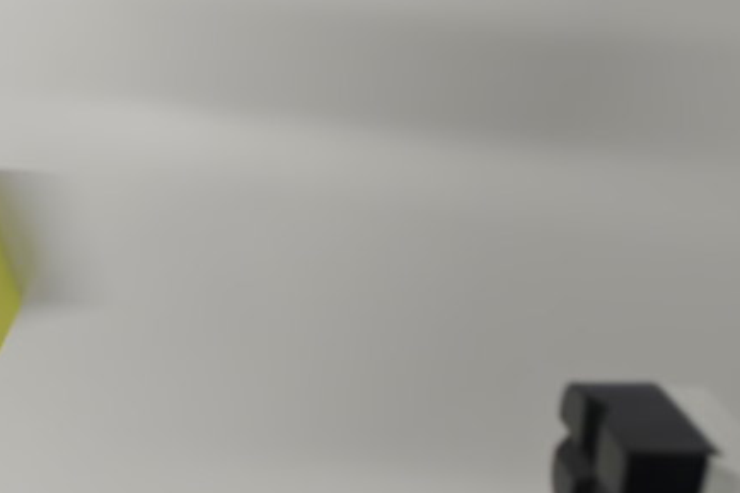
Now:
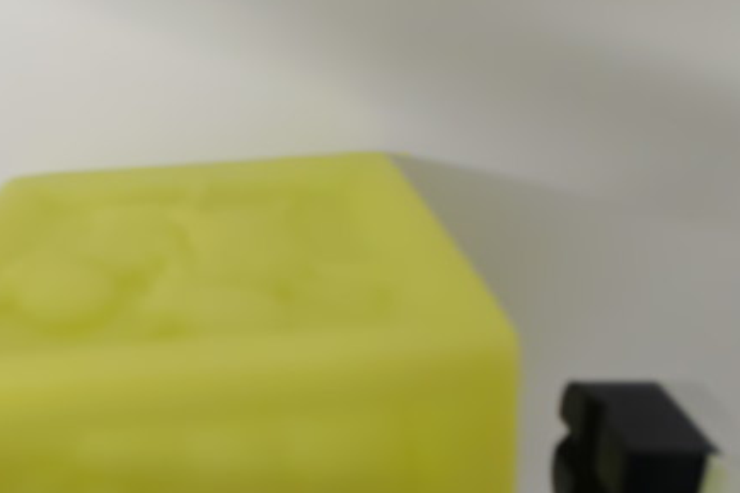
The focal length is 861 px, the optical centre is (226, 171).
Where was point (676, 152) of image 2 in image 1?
[74, 150]
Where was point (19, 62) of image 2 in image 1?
out of view
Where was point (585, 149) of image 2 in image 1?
[42, 155]
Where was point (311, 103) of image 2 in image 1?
out of view
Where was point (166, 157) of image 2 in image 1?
out of view
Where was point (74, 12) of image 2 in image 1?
out of view
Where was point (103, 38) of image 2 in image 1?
out of view
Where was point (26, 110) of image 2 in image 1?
out of view
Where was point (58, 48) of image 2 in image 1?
out of view
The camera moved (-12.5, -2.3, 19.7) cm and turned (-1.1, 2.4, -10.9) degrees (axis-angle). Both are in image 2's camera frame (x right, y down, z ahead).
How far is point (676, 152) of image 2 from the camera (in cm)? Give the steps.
In image 1: (74, 150)
Lens distortion: small
Corrected for the turn = (74, 150) rotated by (1.1, -2.4, 10.9) degrees = (45, 101)
Parallax in x = 45 - 676 = -631 px
Pixels from centre = 45 - 226 = -181 px
Depth = (focal length * move right - pixels from centre * move ahead) / parallax = (861 * (-12.5) - (-181) * 19.7) / (-631) = (-10762.5 - (-3565.7)) / (-631) = -7196.8 / (-631) = 11.4 cm
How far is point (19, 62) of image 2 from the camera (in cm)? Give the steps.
In image 1: out of view, so can't triangulate
Depth by eye: about 11.1 cm
